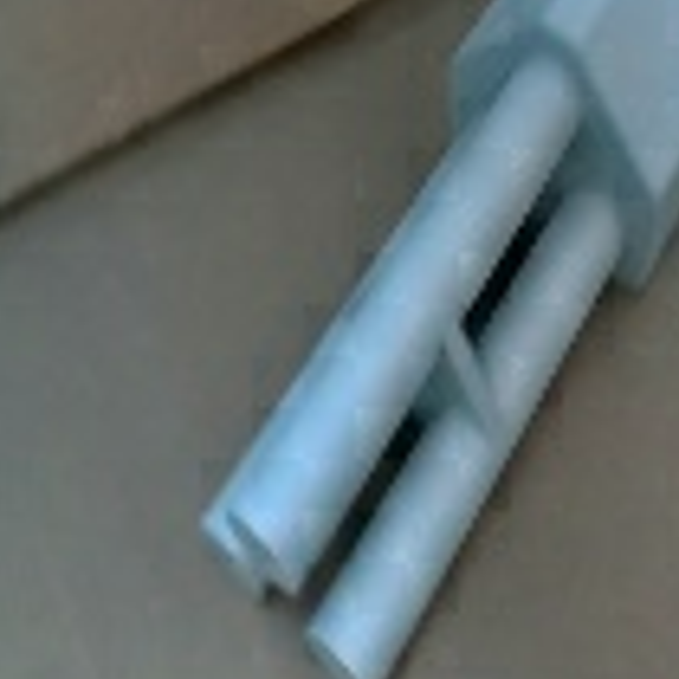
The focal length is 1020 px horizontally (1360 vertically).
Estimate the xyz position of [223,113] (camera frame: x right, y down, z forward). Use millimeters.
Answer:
(-34, -51, 305)

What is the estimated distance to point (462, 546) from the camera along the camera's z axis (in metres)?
0.243

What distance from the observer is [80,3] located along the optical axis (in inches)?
11.22

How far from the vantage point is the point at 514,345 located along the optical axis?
238 millimetres

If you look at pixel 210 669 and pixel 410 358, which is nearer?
pixel 410 358

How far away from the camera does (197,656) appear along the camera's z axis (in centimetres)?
23.7

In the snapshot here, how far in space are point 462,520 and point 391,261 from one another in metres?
0.046

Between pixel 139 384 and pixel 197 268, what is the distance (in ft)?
0.099

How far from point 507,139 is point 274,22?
0.101 metres

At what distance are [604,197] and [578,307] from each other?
23mm

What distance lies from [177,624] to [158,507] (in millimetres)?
23

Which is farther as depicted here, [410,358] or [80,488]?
[80,488]

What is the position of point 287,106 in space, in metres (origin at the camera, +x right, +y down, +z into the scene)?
(-0.015, -0.053, 0.305)

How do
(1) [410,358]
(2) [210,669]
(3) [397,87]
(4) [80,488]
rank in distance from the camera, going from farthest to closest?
1. (3) [397,87]
2. (4) [80,488]
3. (2) [210,669]
4. (1) [410,358]

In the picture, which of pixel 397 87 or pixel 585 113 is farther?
pixel 397 87

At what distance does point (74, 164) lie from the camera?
11.51 inches

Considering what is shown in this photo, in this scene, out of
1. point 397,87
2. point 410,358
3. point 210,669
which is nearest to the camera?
point 410,358

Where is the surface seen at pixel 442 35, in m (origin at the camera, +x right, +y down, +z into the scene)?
(0.033, -0.072, 0.313)

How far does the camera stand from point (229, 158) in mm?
298

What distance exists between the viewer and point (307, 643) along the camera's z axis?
23.6 cm

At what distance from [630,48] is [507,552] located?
0.096 metres

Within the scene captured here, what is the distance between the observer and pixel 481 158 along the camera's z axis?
0.227 meters

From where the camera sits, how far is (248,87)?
309 mm
